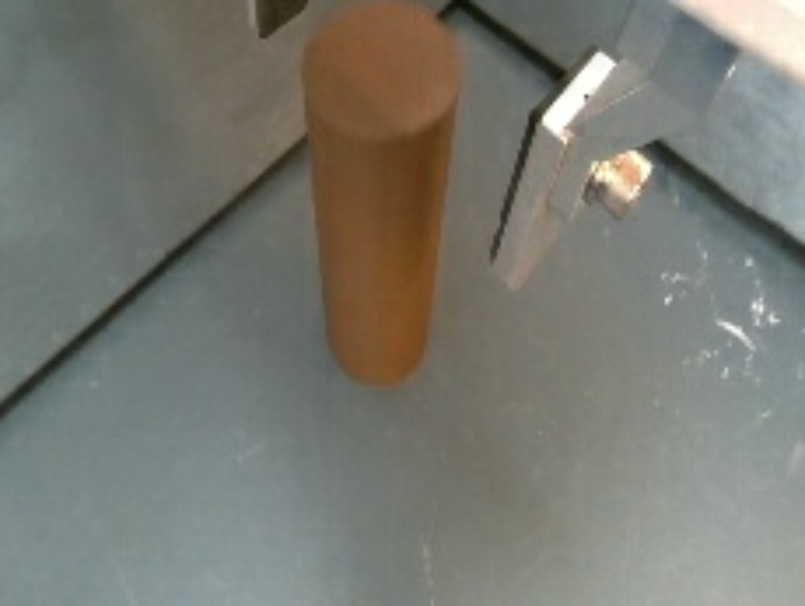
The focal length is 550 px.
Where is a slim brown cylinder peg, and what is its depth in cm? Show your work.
Pixel: (379, 78)
Opposite edges: (316, 192), (442, 192)
Span in pixels = 442 - 316 = 126 px
Physical span ~ 3.4 cm
Distance from the camera = focal length * physical span / span in pixels = 550 * 3.4 / 126 = 14.8 cm
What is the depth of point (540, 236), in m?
0.127
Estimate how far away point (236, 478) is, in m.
0.192
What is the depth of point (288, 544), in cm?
18.1
